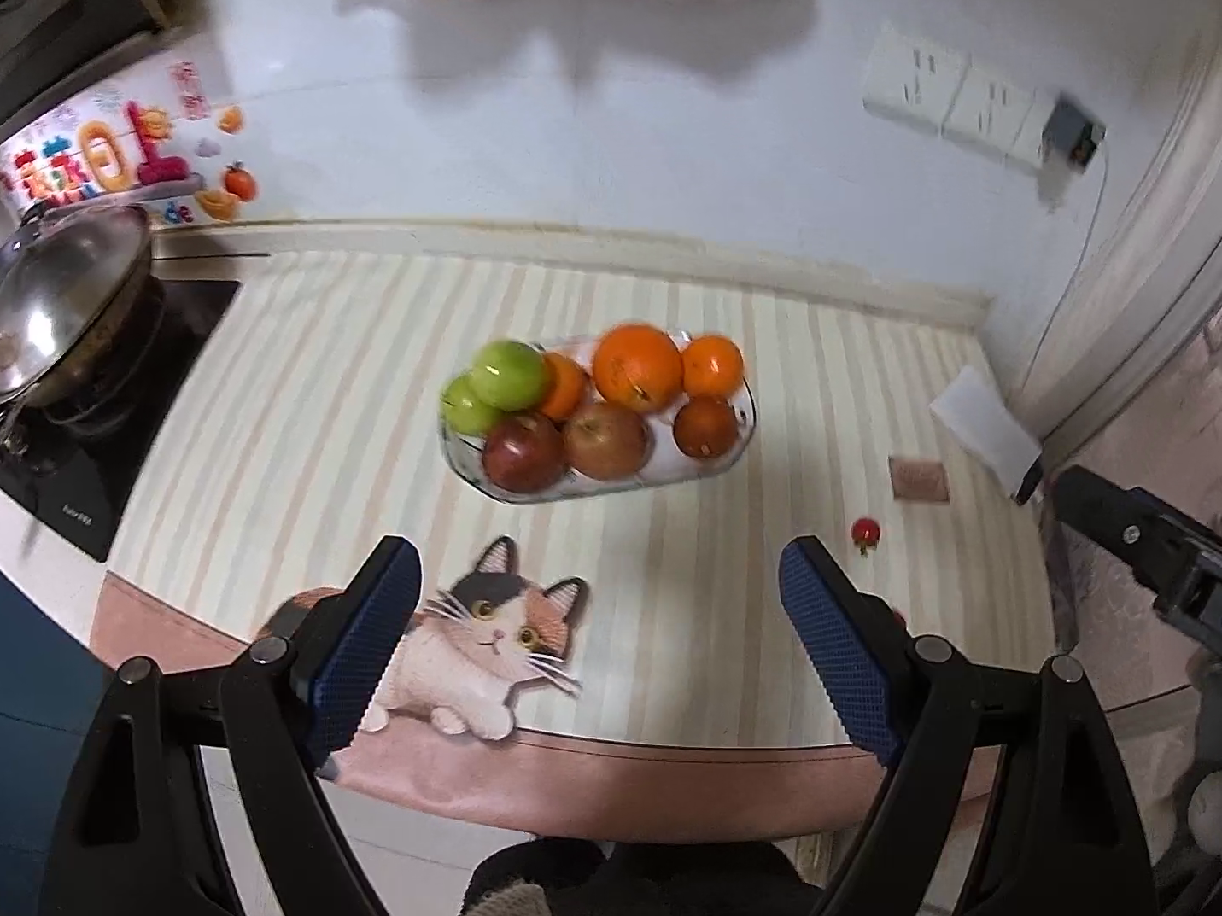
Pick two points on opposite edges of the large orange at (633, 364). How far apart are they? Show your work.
Physical size ≈ 7.7 cm
Opposite edges: (596, 350), (682, 383)
Size in pixels = sqrt((682 - 596)^2 + (383 - 350)^2) = 92 px
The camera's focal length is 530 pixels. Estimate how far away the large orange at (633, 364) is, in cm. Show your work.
Distance from the camera = focal length * physical size / size in pixels = 530 * 7.7 / 92 = 44.4 cm
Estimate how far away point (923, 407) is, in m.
0.504
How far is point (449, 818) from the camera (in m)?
0.277
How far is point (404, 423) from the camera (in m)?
0.467
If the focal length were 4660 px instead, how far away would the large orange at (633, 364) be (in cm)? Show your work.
Distance from the camera = focal length * physical size / size in pixels = 4660 * 7.7 / 92 = 390.0 cm
